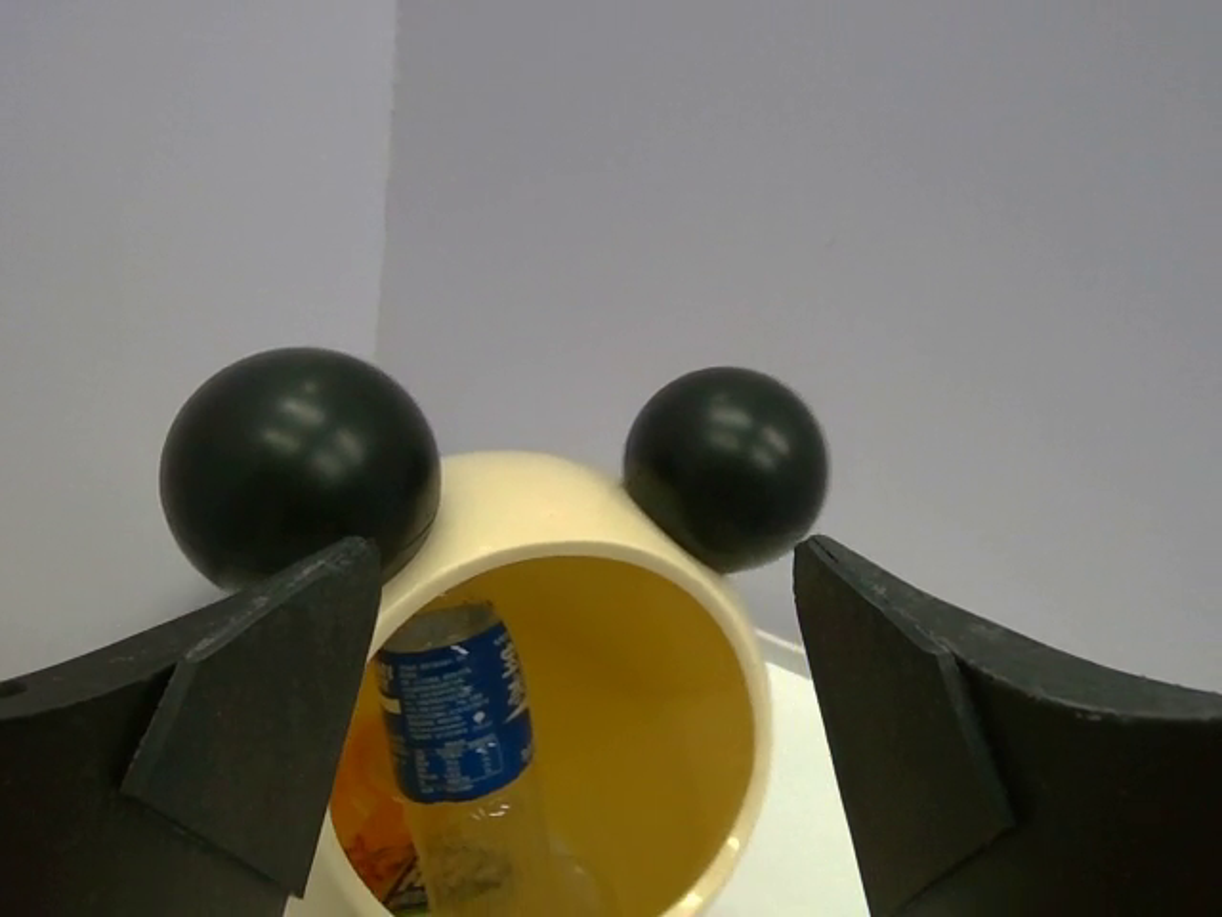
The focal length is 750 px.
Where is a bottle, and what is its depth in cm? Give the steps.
Location: (451, 682)
Endpoints: (401, 790), (533, 757)
Apparent size = √((533 - 401)² + (790 - 757)²) = 136 px
Actual size ≈ 5.6 cm
Depth = focal length × actual size / apparent size = 750 × 5.6 / 136 = 30.9 cm
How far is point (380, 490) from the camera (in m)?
0.19
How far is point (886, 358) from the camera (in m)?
0.55
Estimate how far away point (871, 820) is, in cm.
10.8
